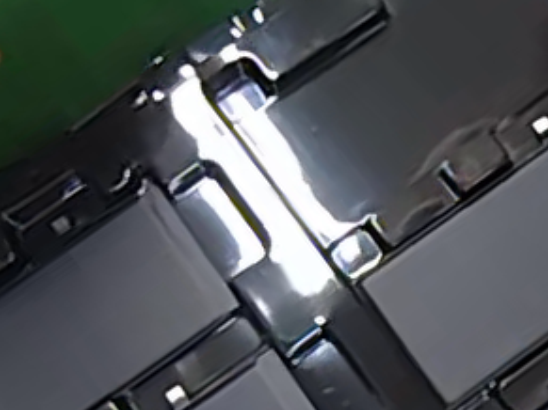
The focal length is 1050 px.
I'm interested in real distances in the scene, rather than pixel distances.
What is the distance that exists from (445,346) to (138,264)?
0.090m

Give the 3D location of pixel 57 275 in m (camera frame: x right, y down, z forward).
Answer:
(-0.061, 0.020, 0.304)

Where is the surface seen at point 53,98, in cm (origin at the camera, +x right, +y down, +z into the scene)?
(-6.7, -3.2, 32.5)

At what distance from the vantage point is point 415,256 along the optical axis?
298mm

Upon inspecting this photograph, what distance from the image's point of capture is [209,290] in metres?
0.301

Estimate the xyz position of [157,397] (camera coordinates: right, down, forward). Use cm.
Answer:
(-3.2, 5.4, 29.7)

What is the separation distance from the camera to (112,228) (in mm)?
306

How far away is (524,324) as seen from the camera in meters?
0.292

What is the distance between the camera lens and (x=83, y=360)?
29.9 cm

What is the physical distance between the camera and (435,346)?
0.959 ft

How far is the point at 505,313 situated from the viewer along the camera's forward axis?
293mm

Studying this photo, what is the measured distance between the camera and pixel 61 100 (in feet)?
1.069

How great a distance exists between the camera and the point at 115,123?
12.40 inches
